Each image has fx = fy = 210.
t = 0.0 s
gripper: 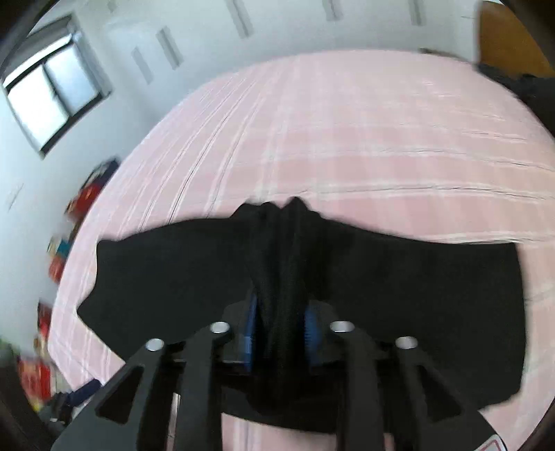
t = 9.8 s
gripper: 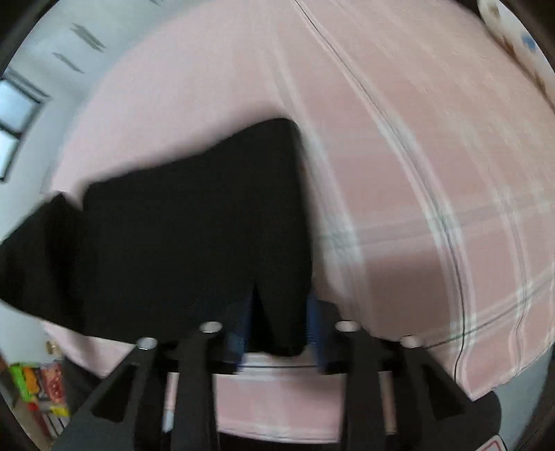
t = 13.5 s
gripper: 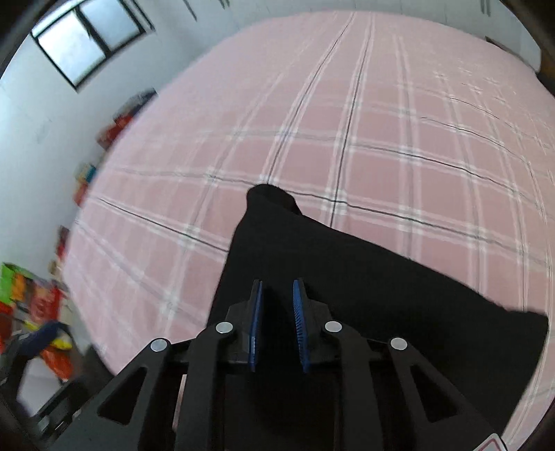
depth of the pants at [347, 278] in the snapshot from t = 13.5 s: 16.4 cm.
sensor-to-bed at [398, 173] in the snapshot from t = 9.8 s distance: 13.9 cm.
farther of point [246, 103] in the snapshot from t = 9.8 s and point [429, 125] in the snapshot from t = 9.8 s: Point [246, 103] in the snapshot from t = 9.8 s.
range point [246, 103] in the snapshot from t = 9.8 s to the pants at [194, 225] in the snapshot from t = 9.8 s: 13.9 cm.
